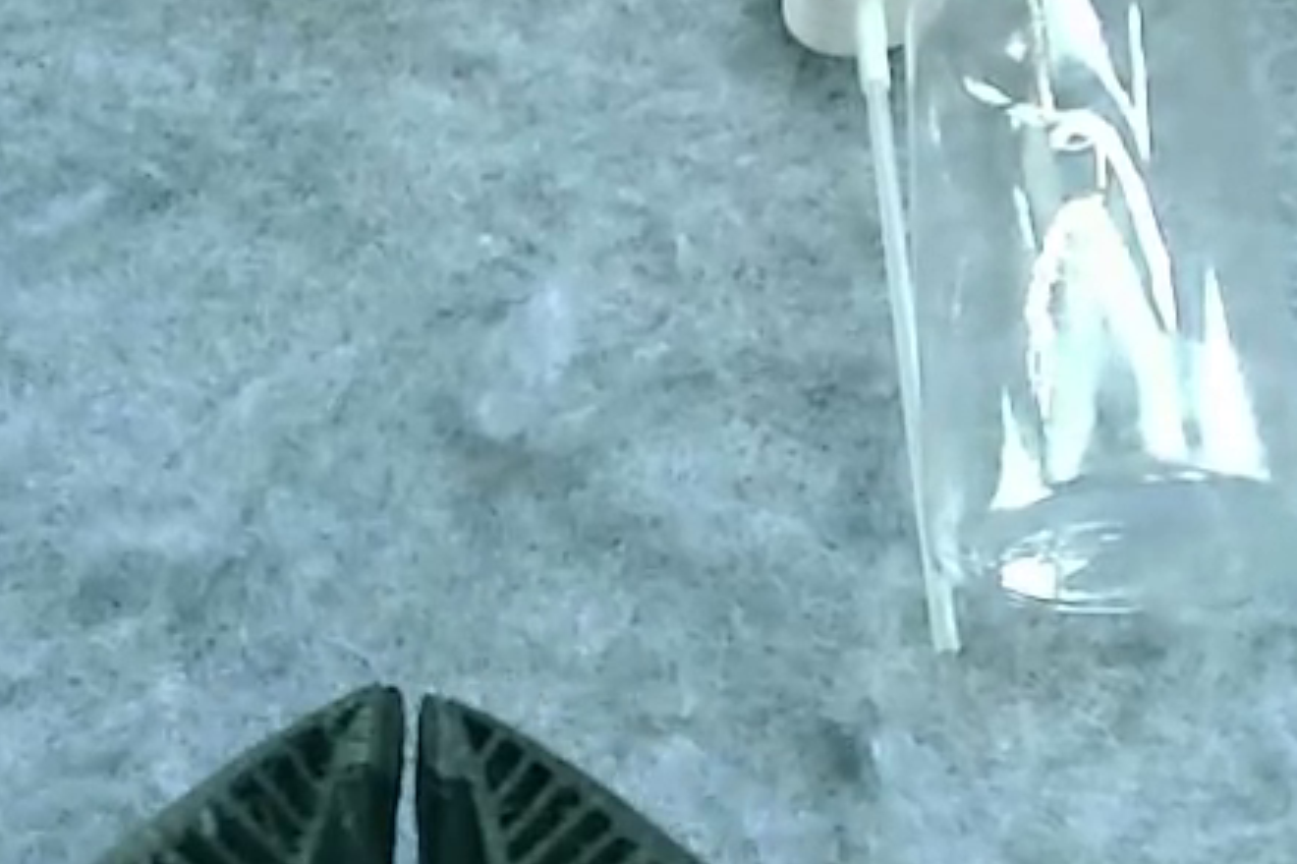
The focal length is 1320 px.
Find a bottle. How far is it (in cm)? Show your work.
Position in the image: (1100, 278)
Endpoints: (913, 220), (1276, 206)
Size in the image = √((1276 - 913)² + (220 - 206)²) = 363 px
Real size ≈ 5.2 cm
Depth = focal length · real size / size in the image = 1320 · 5.2 / 363 = 18.9 cm
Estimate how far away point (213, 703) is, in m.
0.165
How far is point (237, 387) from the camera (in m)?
0.183
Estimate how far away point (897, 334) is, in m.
0.184
